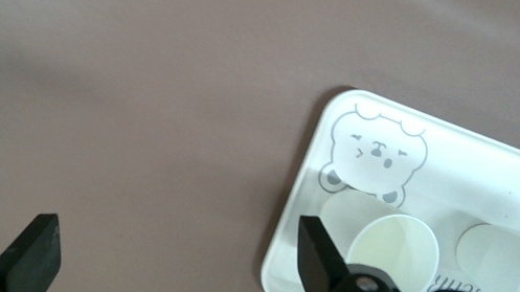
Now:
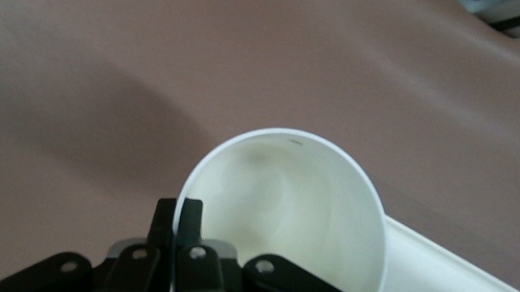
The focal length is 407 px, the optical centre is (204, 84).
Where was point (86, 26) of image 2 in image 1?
[174, 5]
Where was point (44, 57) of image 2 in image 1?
[146, 35]
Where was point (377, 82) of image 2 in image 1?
[413, 11]
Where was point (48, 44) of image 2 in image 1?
[147, 24]
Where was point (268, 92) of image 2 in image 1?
[325, 34]
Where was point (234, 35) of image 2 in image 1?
out of view
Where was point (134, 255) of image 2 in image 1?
on the gripper
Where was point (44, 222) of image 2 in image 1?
[171, 159]
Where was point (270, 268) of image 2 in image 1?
on the gripper
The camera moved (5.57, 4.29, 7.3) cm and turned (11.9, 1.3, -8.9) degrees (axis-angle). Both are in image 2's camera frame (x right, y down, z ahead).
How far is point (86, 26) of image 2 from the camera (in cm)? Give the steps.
Match in image 1: (174, 5)
Lens distortion: small
With the camera's turn undone = (174, 5) rotated by (-11.9, -1.3, 8.9) degrees = (171, 86)
Disparity in x = 171 - 86 = 85 px
Pixels from centre = 171 - 204 = -33 px
Depth = (focal length × move right - pixels from centre × move ahead) / disparity = (407 × 5.57 - (-33) × 7.3) / 85 = (2266.99 - (-240.9)) / 85 = 2507.89 / 85 = 29.5 cm
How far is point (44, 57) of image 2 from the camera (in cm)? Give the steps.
Match in image 1: (146, 35)
Lens distortion: small
With the camera's turn undone = (146, 35) rotated by (-11.9, -1.3, 8.9) degrees = (139, 110)
Disparity in x = 139 - 44 = 95 px
Pixels from centre = 139 - 204 = -65 px
Depth = (focal length × move right - pixels from centre × move ahead) / disparity = (407 × 5.57 - (-65) × 7.3) / 95 = (2266.99 - (-474.5)) / 95 = 2741.49 / 95 = 28.9 cm
